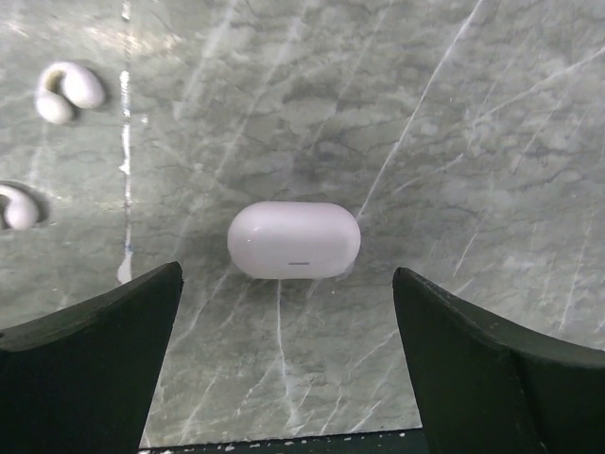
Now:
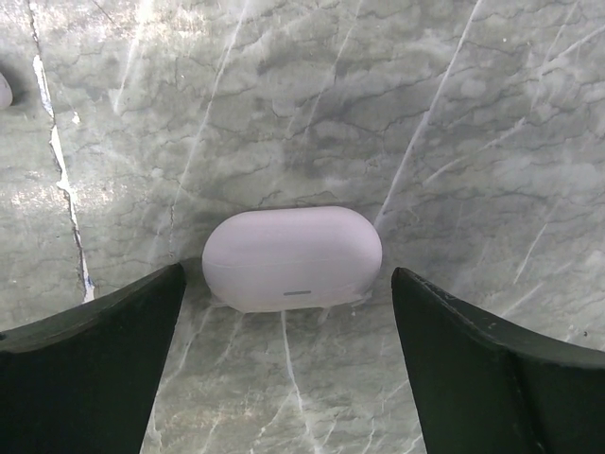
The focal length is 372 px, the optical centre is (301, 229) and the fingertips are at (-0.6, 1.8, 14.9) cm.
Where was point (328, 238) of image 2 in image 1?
[324, 225]
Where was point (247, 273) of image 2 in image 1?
[263, 246]
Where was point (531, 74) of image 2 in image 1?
[468, 124]
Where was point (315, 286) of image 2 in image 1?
[312, 259]
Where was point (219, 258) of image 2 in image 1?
[243, 233]
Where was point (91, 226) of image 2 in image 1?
[140, 203]
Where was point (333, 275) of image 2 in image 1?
[325, 253]
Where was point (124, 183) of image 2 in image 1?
[172, 172]
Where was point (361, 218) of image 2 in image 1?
[348, 214]
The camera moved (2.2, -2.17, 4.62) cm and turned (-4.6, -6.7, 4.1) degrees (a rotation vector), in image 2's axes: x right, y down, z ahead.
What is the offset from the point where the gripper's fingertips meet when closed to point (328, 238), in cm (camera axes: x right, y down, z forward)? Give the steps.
Same point in image 1: (324, 225)
Lens distortion: small
With the camera's turn undone = (324, 225) rotated by (4.6, 6.7, -4.1) degrees = (367, 192)
Shift in y = 192 - 238 = -46 px
Pixels from centre = 192 - 229 = -37 px
Depth = (focal length * move down - pixels from centre * move ahead) / shift = (372 * (-2.17) - (-37) * 4.62) / (-46) = (-807.24 - (-170.94)) / (-46) = -636.3 / (-46) = 13.8 cm
Right of the camera = (x - centre x) * depth / focal length = (328 - 301) * 13.8 / 372 = 1.0 cm
Down from the camera = (y - centre y) * depth / focal length = (238 - 229) * 13.8 / 372 = 0.3 cm
Offset = (right, down, depth) - fingertips = (1.0, 0.3, 13.8) - (-0.6, 1.8, 14.9) = (1.6, -1.5, -1.1) cm
Between the fingers? maybe
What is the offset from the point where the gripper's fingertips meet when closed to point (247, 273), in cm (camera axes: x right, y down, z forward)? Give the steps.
Same point in image 1: (263, 246)
Lens distortion: small
With the camera's turn undone = (263, 246) rotated by (4.6, 6.7, -4.1) degrees = (307, 217)
Shift in x = 307 - 247 = 60 px
Pixels from centre = 307 - 301 = 6 px
Depth = (focal length * move right - pixels from centre * move ahead) / shift = (372 * 2.2 - 6 * 4.62) / 60 = (818.4 - 27.72) / 60 = 790.68 / 60 = 13.2 cm
Right of the camera = (x - centre x) * depth / focal length = (247 - 301) * 13.2 / 372 = -1.9 cm
Down from the camera = (y - centre y) * depth / focal length = (273 - 229) * 13.2 / 372 = 1.6 cm
Offset = (right, down, depth) - fingertips = (-1.9, 1.6, 13.2) - (-0.6, 1.8, 14.9) = (-1.3, -0.2, -1.7) cm
Between the fingers? maybe
